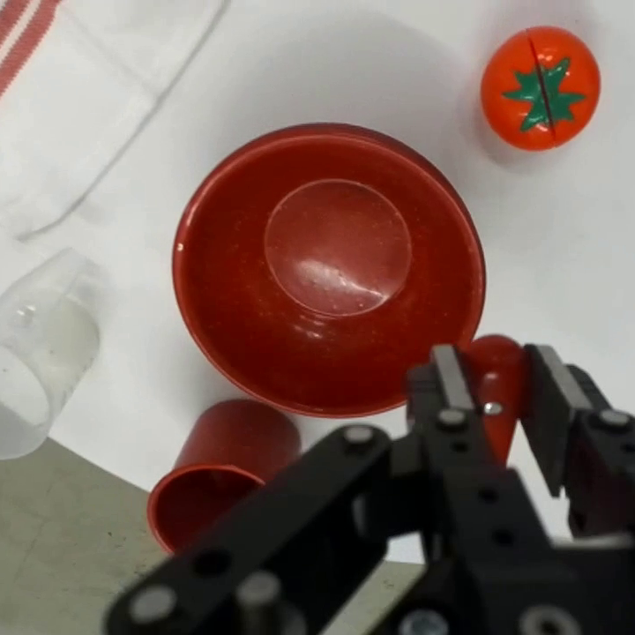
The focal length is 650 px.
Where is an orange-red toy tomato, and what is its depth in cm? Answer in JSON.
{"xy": [542, 69], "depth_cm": 31.0}
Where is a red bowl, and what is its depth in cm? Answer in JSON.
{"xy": [331, 267], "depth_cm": 40.1}
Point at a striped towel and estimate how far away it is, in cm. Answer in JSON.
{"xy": [21, 82], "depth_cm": 36.9}
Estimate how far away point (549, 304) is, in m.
0.42
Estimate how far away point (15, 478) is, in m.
1.76
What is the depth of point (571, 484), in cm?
13.1
